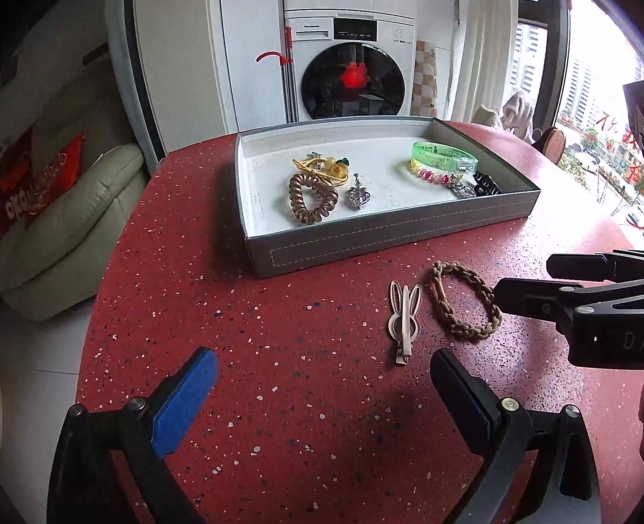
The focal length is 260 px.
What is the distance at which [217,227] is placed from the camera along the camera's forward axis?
0.208 m

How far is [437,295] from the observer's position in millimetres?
148

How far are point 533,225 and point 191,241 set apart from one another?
1.112 ft

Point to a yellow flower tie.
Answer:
(324,168)

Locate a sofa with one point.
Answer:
(63,224)

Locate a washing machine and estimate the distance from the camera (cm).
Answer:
(350, 71), 90.2 cm

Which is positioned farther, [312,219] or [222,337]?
[312,219]

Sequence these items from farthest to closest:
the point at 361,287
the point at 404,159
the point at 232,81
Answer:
the point at 232,81
the point at 404,159
the point at 361,287

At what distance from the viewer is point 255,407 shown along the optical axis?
0.364ft

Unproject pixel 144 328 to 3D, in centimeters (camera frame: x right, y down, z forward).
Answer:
(-12.5, 4.4, 14.3)

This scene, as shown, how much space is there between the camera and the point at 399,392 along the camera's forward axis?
0.113 meters

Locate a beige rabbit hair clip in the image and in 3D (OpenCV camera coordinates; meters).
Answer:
(405, 319), at (0.048, 0.032, 0.138)

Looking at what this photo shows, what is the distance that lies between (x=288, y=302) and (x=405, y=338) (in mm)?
72

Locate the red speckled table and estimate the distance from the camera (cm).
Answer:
(278, 406), 11.2 cm

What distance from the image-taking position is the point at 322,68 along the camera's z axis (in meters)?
0.877

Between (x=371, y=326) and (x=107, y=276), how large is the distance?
0.770 ft

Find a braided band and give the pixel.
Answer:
[465, 301]

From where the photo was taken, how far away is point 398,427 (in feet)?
0.331

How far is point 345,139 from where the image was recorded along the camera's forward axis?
0.314 meters

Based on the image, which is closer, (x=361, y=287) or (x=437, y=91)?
(x=361, y=287)

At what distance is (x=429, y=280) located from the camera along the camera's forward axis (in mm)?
160

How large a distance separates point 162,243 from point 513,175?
1.221 feet

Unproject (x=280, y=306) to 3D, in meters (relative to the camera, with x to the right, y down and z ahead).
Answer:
(-0.025, 0.027, 0.152)
